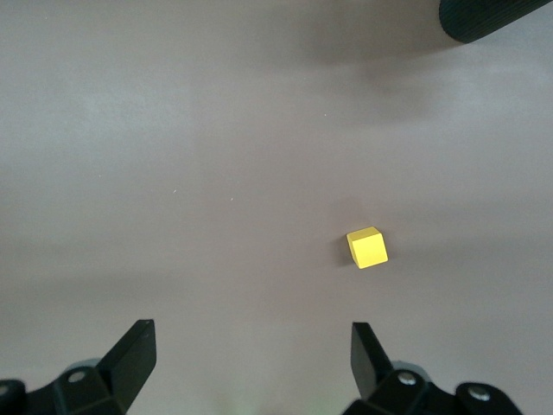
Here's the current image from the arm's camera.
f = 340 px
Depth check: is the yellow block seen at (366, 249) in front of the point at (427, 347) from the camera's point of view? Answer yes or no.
Yes
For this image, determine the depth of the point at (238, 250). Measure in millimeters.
The camera is 598 millimeters from the point at (238, 250).
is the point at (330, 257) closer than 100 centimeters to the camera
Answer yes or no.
Yes
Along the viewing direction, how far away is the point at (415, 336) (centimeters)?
The depth is 62.9 centimeters.
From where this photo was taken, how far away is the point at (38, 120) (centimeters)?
55.6 centimeters.
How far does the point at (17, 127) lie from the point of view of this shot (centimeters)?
Roughly 55.8 centimeters from the viewpoint.
